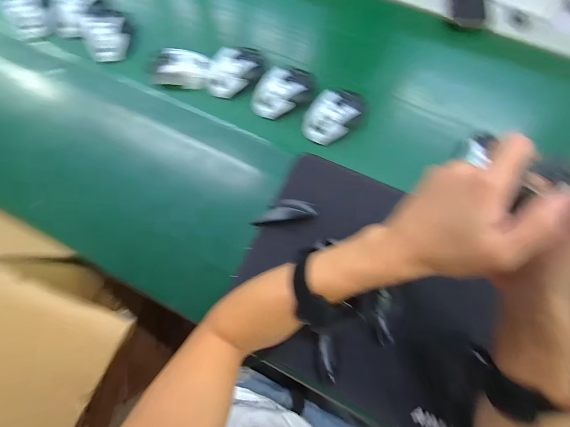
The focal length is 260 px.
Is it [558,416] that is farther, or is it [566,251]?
[558,416]

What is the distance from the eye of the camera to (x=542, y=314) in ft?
0.68

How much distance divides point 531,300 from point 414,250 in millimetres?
107

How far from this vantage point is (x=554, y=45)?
0.62 meters

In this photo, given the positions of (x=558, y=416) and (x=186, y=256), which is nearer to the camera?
(x=558, y=416)

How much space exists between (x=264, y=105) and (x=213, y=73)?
0.11 meters

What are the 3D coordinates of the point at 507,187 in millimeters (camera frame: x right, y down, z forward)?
(150, -17, 176)

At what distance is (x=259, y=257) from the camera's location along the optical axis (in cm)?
46.7

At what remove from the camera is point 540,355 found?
21.8 centimetres

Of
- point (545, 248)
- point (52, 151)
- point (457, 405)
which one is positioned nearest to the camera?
point (545, 248)

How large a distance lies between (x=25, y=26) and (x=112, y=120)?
277 mm

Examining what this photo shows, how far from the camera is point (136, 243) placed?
40.7 centimetres

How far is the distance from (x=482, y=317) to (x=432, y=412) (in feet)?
0.55

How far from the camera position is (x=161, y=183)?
435 millimetres

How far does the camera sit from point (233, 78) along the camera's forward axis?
0.46m

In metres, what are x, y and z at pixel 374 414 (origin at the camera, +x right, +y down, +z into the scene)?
(0.115, 0.257, 0.333)

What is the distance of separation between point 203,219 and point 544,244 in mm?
420

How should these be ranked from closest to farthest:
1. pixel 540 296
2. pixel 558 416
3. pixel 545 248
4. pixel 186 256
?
pixel 545 248
pixel 540 296
pixel 558 416
pixel 186 256

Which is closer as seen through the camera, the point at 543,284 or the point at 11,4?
the point at 543,284

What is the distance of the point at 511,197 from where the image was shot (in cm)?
17.5

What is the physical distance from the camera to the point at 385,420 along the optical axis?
332mm

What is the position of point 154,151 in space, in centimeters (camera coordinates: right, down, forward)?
(-22.8, -10.9, 45.7)

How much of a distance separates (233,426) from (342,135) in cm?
47.1
